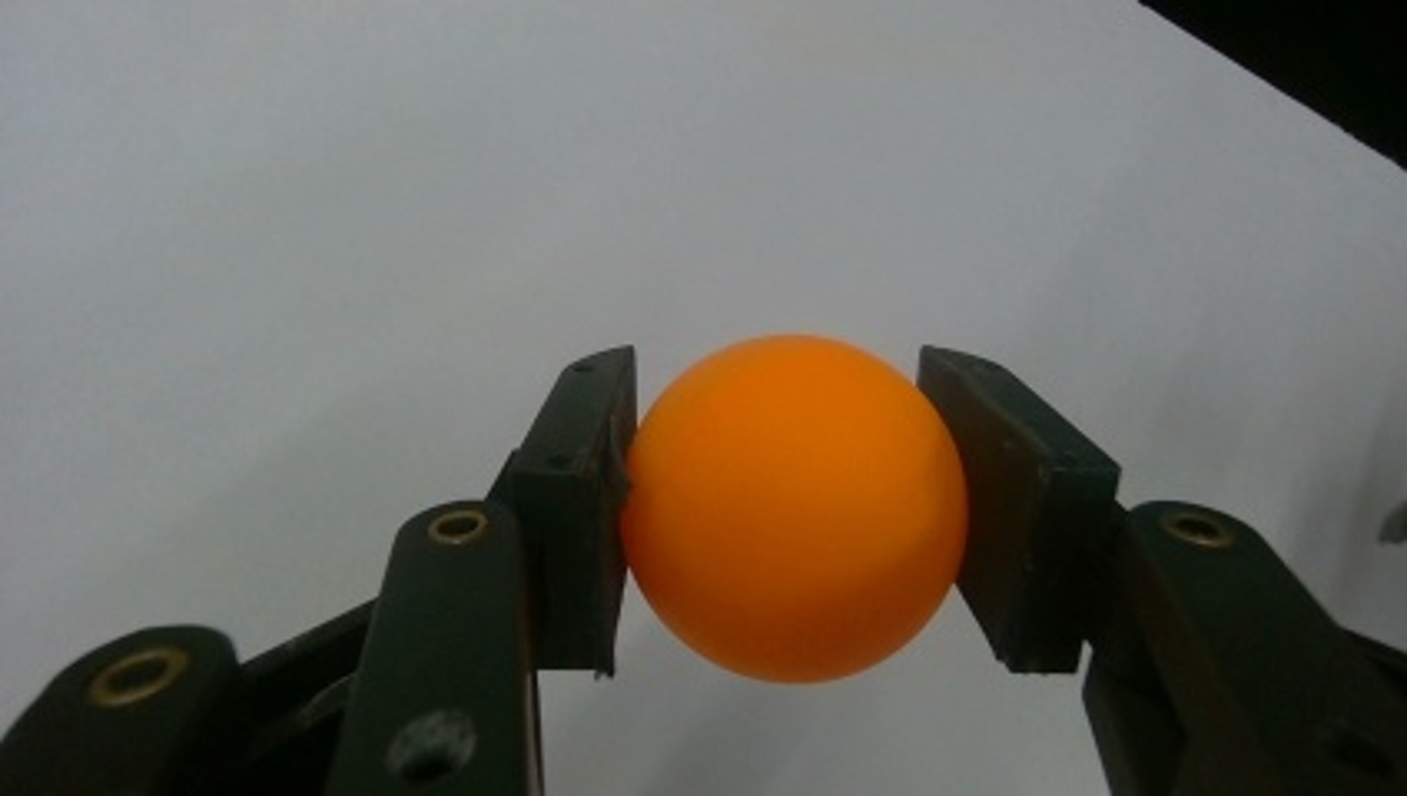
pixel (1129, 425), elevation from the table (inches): 0.0
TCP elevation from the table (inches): 2.7
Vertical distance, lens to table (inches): 6.6
